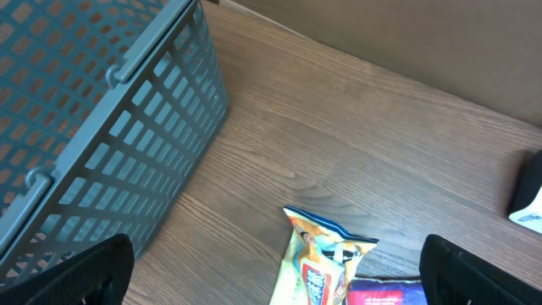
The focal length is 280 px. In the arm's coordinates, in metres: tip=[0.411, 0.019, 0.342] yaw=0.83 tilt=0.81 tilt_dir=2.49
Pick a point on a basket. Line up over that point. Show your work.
Basket: pixel (113, 97)
Going straight down, the gripper lands at: (291, 253)
Offset right in the picture ~ -0.137 m
Offset up in the picture ~ 0.117 m
Picture right, in the arm's axes = (cos(yaw), sin(yaw)) = (cos(0.83), sin(0.83)) = (0.675, 0.738)
Picture up, in the arm's axes = (-sin(yaw), cos(yaw)) = (-0.738, 0.675)
Move = offset right * picture right + offset up * picture up = -0.137 * (0.675, 0.738) + 0.117 * (-0.738, 0.675) = (-0.179, -0.022) m
Target = tip + move = (0.411, 0.019) + (-0.179, -0.022) = (0.232, -0.003) m
Length of the move = sqrt((-0.179)**2 + (-0.022)**2) = 0.180 m
Lined up before moving (within 0.02 m)? 0.180 >= 0.02, so no
